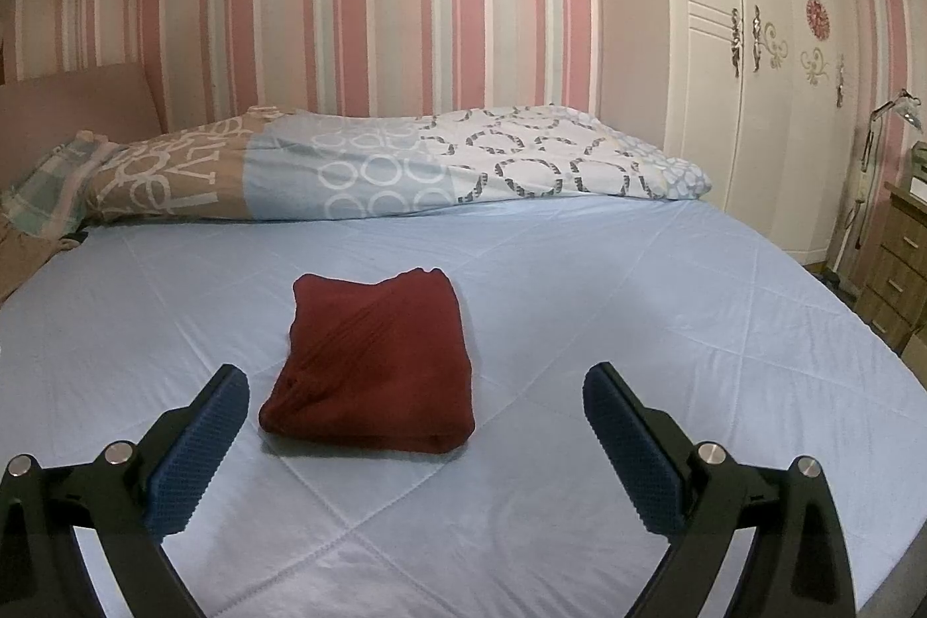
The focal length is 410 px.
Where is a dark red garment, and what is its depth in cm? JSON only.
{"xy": [377, 372], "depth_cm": 40.2}
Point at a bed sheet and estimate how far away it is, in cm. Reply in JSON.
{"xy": [487, 564], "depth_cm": 25.5}
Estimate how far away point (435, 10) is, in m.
1.593
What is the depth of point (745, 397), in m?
0.370
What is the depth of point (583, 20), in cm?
159.5
